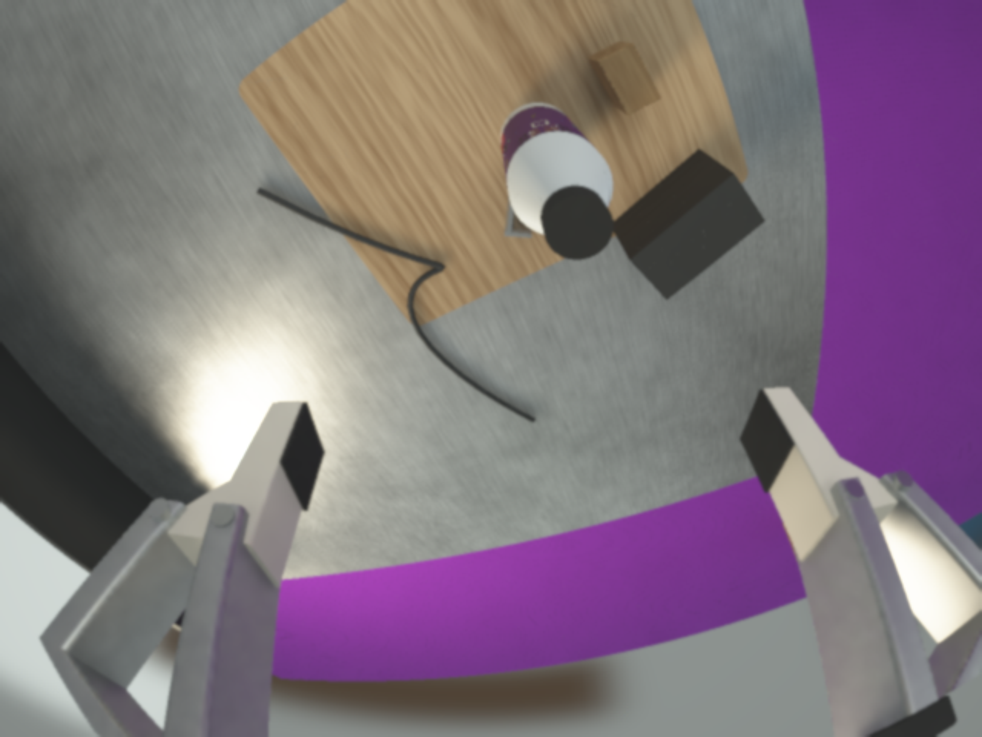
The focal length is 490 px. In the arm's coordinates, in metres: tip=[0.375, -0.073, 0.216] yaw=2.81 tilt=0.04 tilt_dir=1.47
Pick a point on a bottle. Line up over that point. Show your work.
Bottle: at (559, 180)
Going straight down, the gripper lands at: (498, 133)
Error right in the picture ≈ 0.022 m
Error up in the picture ≈ 0.010 m (measured in the arm's xy plane; from this camera angle, the point appears below the landing spot)
Picture right, in the arm's axes = (cos(yaw), sin(yaw)) = (cos(2.81), sin(2.81)) = (-0.946, 0.326)
Picture up, in the arm's axes = (-sin(yaw), cos(yaw)) = (-0.326, -0.946)
Move = error right × picture right + error up × picture up = 0.022 × (-0.946, 0.326) + 0.010 × (-0.326, -0.946) = (-0.024, -0.002) m
Goal = tip + move = (0.375, -0.073) + (-0.024, -0.002) = (0.351, -0.075) m
Distance to move = √((-0.024)² + (-0.002)²) = 0.024 m
Lined up to begin with (within 0.02 m)? 0.024 ≥ 0.02, so no
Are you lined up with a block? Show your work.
Block: at (625, 77)
Going straight down, the gripper lands at: (498, 133)
Error right in the picture ≈ 0.080 m
Error up in the picture ≈ 0.048 m
Picture right, in the arm's axes = (cos(yaw), sin(yaw)) = (cos(2.81), sin(2.81)) = (-0.946, 0.326)
Picture up, in the arm's axes = (-sin(yaw), cos(yaw)) = (-0.326, -0.946)
Move = error right × picture right + error up × picture up = 0.080 × (-0.946, 0.326) + 0.048 × (-0.326, -0.946) = (-0.091, -0.019) m
Goal = tip + move = (0.375, -0.073) + (-0.091, -0.019) = (0.284, -0.092) m
Distance to move = √((-0.091)² + (-0.019)²) = 0.093 m
Lined up (within 0.02 m)? 0.093 ≥ 0.02, so no
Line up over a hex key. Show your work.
Hex key: at (510, 224)
Going straight down, the gripper lands at: (498, 133)
Error right in the picture ≈ 0.008 m
Error up in the picture ≈ -0.071 m
Picture right, in the arm's axes = (cos(yaw), sin(yaw)) = (cos(2.81), sin(2.81)) = (-0.946, 0.326)
Picture up, in the arm's axes = (-sin(yaw), cos(yaw)) = (-0.326, -0.946)
Move = error right × picture right + error up × picture up = 0.008 × (-0.946, 0.326) + (-0.071) × (-0.326, -0.946) = (0.016, 0.070) m
Goal = tip + move = (0.375, -0.073) + (0.016, 0.070) = (0.391, -0.003) m
Distance to move = √(0.016² + 0.070²) = 0.072 m
Lined up to begin with (within 0.02 m)? 0.072 ≥ 0.02, so no
